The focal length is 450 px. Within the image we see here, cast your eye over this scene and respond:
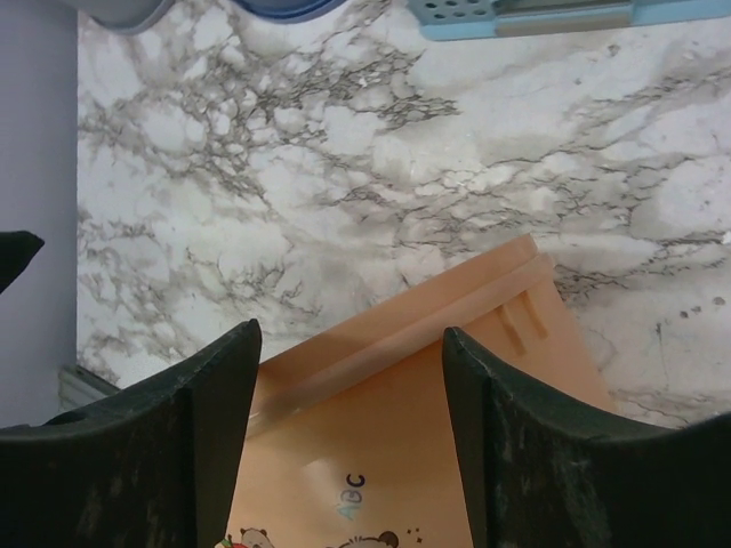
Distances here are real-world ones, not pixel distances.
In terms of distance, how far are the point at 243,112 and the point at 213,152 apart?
5.9 centimetres

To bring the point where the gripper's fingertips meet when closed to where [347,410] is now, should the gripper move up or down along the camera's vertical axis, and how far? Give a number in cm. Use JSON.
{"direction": "down", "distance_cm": 2.4}

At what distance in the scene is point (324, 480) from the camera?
0.145 m

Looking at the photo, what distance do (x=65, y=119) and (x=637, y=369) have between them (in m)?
0.757

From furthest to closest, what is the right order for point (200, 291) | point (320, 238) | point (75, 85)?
point (75, 85), point (200, 291), point (320, 238)

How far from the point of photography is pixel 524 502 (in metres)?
0.072

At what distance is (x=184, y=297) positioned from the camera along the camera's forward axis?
52.3cm

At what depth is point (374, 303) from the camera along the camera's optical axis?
389 mm

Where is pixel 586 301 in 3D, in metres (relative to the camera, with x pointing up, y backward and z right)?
(-0.017, -0.301, 0.147)

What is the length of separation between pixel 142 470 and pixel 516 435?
63 millimetres

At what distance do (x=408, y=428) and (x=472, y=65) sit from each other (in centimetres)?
27.8

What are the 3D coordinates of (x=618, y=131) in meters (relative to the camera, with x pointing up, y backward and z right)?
(0.092, -0.281, 0.158)

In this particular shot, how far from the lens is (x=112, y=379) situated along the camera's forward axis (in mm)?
628

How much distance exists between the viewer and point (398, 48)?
0.353m

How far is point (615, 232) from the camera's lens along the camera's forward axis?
0.944ft

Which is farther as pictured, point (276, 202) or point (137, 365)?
point (137, 365)

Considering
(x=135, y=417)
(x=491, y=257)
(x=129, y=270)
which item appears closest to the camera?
(x=135, y=417)

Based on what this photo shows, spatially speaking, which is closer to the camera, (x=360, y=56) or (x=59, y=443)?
(x=59, y=443)

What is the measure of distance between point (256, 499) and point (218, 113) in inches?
16.40

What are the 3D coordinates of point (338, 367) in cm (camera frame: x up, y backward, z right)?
(-2.9, -14.4, -1.0)

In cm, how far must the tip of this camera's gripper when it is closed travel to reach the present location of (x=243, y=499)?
6.7

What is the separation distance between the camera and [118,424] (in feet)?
0.230

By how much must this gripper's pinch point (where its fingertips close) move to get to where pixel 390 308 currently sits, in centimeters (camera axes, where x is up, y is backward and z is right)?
(0.9, -0.1, 1.3)

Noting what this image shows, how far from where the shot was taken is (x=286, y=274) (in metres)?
0.438

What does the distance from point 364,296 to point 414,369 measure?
242 millimetres

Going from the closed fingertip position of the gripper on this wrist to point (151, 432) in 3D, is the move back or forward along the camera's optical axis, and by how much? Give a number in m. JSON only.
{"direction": "back", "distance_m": 0.072}

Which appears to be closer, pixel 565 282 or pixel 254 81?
pixel 565 282
